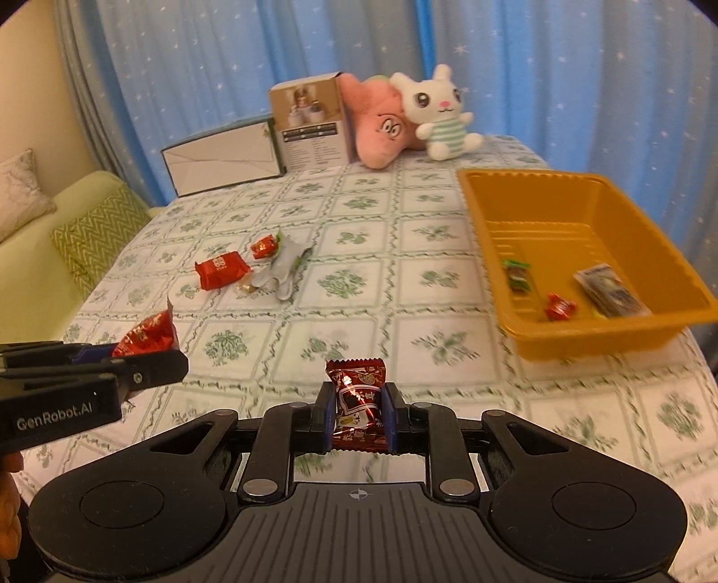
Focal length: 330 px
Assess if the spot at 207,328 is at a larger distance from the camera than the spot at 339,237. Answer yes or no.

No.

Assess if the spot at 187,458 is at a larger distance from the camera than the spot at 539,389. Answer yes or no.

No.

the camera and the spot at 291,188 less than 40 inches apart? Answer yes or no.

Yes.

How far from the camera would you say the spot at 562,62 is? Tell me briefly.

The spot at 562,62 lies at roughly 20.0 inches from the camera.

